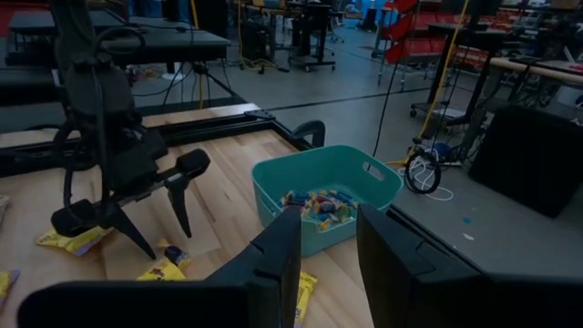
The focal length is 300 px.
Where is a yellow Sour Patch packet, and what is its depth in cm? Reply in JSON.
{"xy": [77, 244], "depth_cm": 36.4}
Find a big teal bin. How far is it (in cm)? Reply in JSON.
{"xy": [329, 168], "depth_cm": 52.2}
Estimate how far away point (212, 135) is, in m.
0.663
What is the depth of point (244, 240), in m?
0.414
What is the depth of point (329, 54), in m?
5.316
